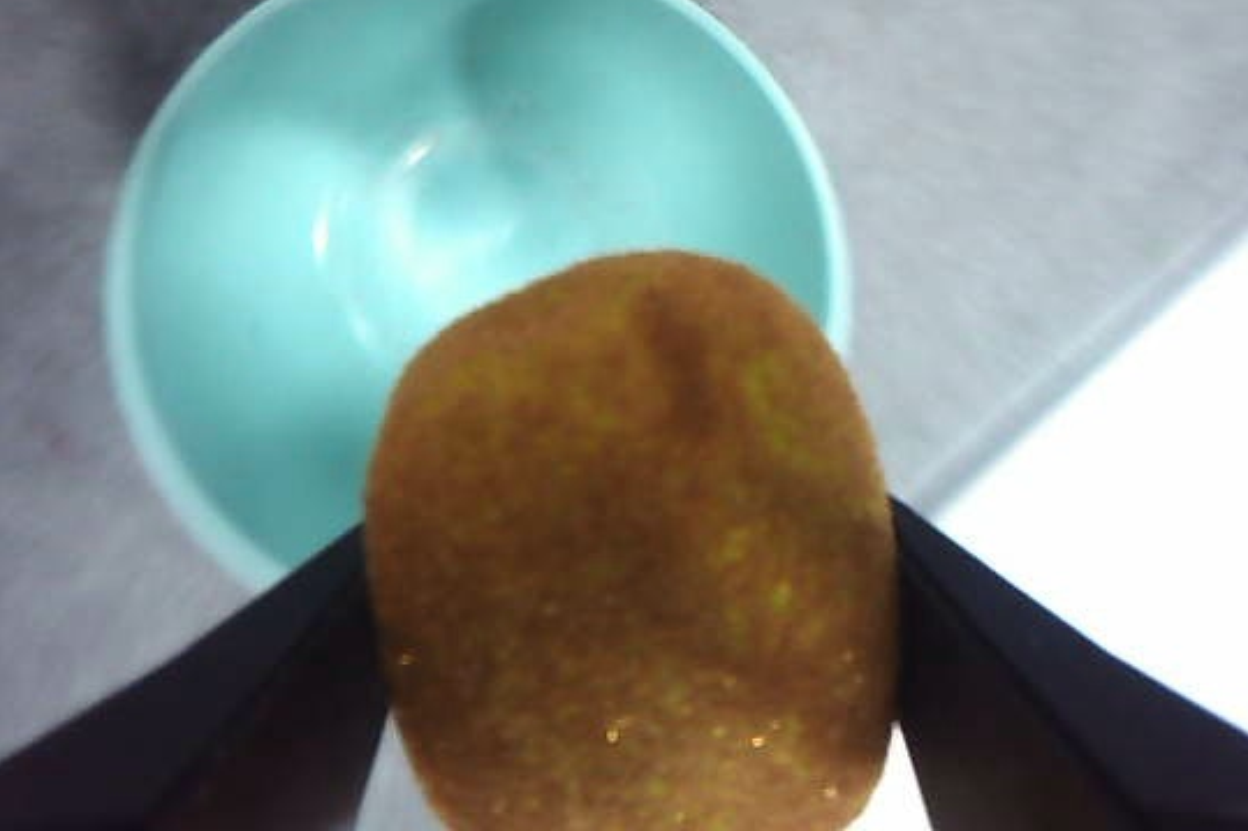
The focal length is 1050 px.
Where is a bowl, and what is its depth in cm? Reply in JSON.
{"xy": [448, 119], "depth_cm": 22.0}
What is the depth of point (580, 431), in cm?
9.2
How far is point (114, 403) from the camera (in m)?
0.226
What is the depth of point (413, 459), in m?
0.096
